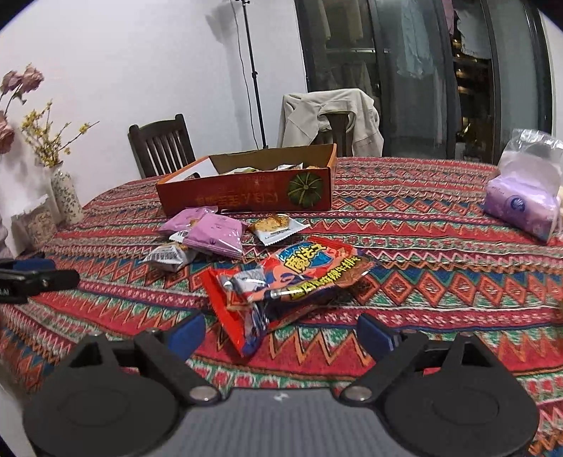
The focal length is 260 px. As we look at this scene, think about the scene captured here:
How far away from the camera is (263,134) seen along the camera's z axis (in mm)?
1827

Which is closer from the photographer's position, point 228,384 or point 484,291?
point 228,384

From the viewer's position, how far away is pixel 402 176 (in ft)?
1.77

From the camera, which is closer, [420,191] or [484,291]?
[484,291]

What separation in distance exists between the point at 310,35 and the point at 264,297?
2.17 m

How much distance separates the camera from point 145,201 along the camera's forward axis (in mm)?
628

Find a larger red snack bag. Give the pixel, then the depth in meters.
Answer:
(292, 278), 0.225 meters

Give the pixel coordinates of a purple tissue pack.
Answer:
[519, 207]

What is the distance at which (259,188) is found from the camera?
1.377 ft

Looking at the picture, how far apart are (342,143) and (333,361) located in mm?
1306

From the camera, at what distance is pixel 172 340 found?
96 mm

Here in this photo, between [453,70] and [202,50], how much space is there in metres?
1.86

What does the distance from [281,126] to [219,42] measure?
3.434ft

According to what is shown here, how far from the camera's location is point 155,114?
3.638 ft

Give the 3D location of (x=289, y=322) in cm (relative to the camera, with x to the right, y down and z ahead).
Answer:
(0.7, 7.8, 21.2)

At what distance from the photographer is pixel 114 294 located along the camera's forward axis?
0.925ft

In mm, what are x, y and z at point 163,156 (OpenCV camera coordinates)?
(-560, -353, 1136)

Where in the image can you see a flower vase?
(67, 196)

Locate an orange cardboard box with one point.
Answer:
(246, 196)

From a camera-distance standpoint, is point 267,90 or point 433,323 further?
point 267,90

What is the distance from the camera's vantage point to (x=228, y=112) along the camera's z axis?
1.87m
